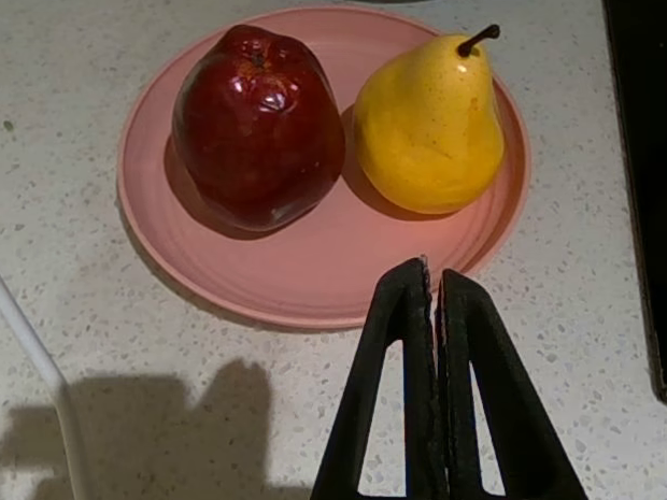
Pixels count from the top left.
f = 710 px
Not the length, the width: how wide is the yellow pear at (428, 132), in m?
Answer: Around 0.063 m.
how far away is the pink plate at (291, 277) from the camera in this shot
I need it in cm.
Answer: Around 32.5 cm.
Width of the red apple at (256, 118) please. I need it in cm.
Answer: Around 6.7 cm.
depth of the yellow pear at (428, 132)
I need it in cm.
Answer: Around 29.5 cm.
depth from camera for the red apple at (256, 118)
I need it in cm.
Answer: Around 27.3 cm.
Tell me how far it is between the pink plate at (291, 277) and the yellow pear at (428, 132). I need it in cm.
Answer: Around 9.0 cm.
